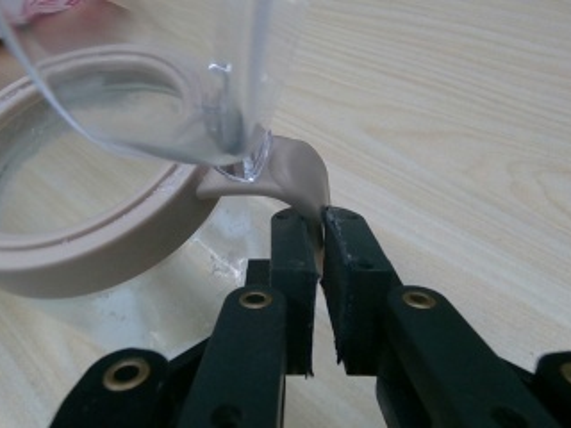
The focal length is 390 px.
Question: What depth would a depth sensor at the camera report for the spot at pixel (x=348, y=52)? Reply in plain English.
Answer: 265 mm from the camera.

Question: Let me know the depth of the spot at pixel (x=177, y=188). Reply in plain English.
Answer: It's 99 mm away.

Question: Is the spot at pixel (x=520, y=298) less than 370 mm away from where the picture was taken? Return a boolean.
Answer: true

Question: What's the distance from my viewpoint to the spot at pixel (x=191, y=277)? Reply in plain English.
Answer: Approximately 176 mm.

Question: In this picture, how far from the camera is the spot at pixel (x=81, y=353)? Reply in plain English.
Answer: Its depth is about 161 mm.

